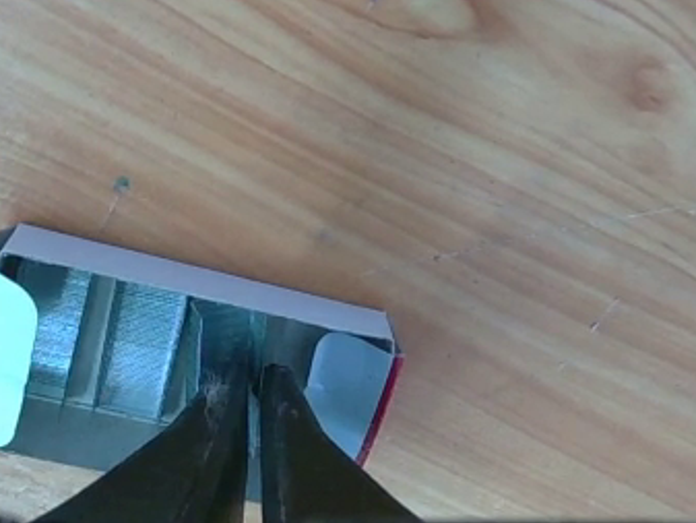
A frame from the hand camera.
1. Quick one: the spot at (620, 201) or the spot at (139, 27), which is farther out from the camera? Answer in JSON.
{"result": "spot at (620, 201)"}
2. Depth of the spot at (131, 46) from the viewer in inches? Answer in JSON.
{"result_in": 5}
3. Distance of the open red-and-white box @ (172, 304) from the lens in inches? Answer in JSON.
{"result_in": 5}
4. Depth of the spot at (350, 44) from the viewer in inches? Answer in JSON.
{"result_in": 5}
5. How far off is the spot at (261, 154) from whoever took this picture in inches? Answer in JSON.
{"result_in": 5}
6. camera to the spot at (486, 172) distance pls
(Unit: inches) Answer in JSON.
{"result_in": 5}
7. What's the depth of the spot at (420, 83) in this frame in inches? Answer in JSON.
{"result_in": 5}
